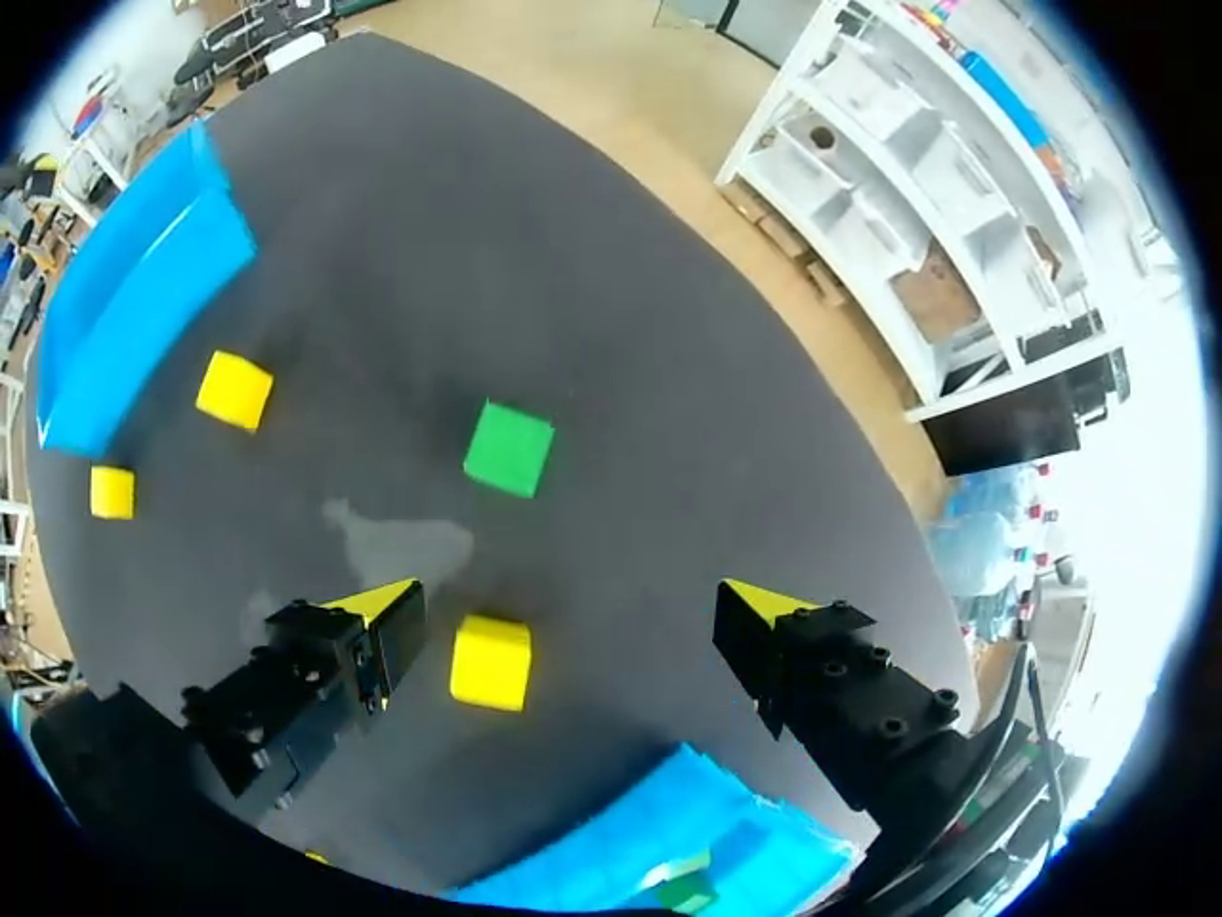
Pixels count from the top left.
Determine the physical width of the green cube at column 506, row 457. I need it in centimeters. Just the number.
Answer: 3.0
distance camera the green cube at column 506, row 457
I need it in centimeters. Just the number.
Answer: 15.6
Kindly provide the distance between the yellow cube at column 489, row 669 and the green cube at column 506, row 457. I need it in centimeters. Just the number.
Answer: 8.6
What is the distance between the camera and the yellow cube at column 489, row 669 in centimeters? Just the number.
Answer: 13.9
